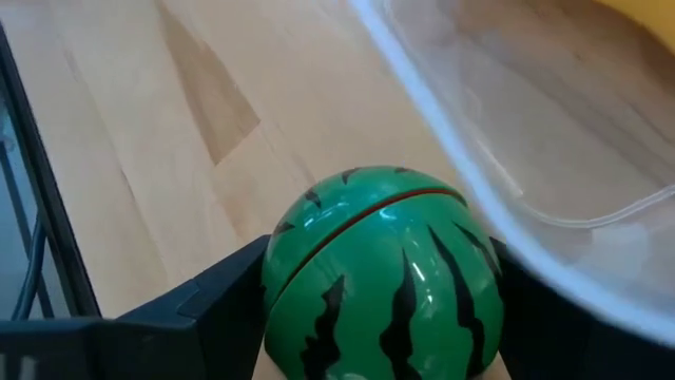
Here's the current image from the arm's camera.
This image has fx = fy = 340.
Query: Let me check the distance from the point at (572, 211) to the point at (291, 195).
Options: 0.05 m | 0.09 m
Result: 0.09 m
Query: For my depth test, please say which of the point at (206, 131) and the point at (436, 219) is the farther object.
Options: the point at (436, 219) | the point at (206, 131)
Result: the point at (206, 131)
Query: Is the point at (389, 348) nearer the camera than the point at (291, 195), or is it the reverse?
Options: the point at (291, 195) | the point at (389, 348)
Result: the point at (389, 348)
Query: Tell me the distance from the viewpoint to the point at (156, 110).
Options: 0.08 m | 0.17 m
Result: 0.17 m
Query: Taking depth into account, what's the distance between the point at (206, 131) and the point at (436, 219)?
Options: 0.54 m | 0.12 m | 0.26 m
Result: 0.12 m
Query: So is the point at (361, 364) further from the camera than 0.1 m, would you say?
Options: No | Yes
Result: No
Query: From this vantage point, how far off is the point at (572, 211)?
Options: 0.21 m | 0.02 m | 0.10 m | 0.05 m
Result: 0.10 m
